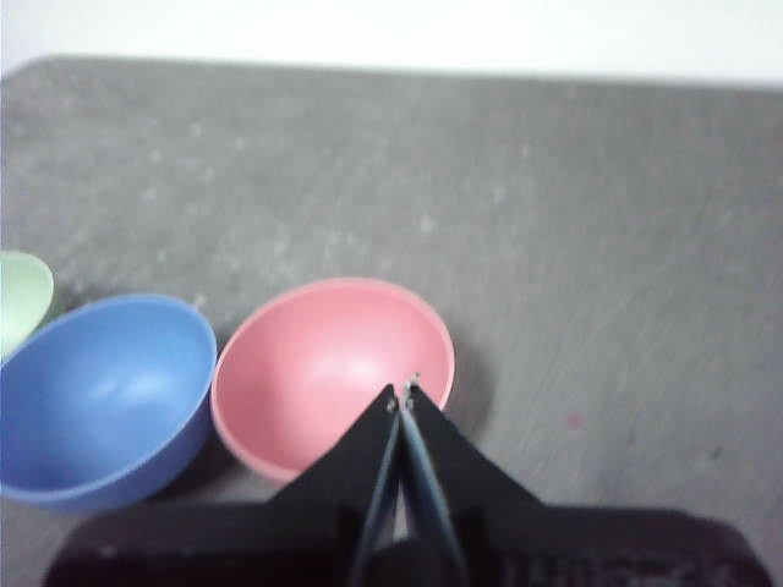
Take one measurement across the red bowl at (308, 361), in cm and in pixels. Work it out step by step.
Physical span ≈ 14.9 cm
Edges: (214, 421), (437, 315)
Span in pixels = √((437 − 214)² + (421 − 315)²) = 247 px
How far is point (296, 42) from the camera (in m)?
0.793
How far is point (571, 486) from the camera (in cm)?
35.0
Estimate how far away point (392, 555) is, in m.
0.098
